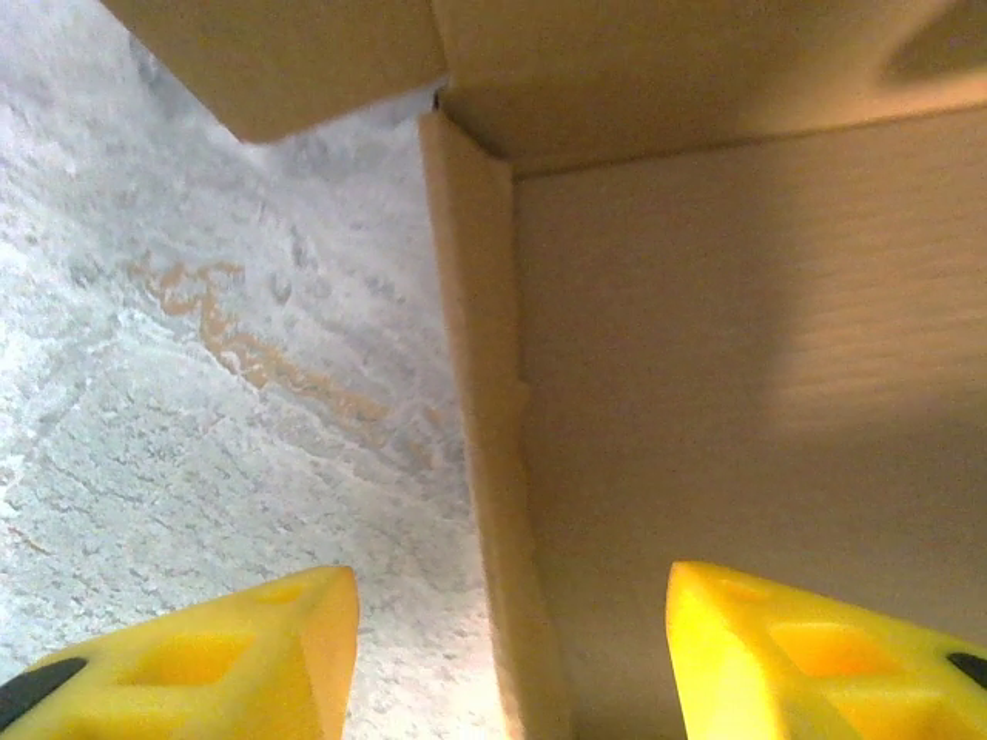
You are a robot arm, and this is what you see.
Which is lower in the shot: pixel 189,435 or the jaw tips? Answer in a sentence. The jaw tips are lower in the shot.
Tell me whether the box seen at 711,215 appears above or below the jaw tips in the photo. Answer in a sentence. The box seen at 711,215 appears above the jaw tips in the photo.
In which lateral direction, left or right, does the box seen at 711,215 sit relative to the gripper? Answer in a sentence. Measured against the claw, the box seen at 711,215 lies right.
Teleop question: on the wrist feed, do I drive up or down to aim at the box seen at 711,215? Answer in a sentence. To be aimed dead at the box seen at 711,215, I should move in my camera view up.
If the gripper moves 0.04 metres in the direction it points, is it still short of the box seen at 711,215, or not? Yes
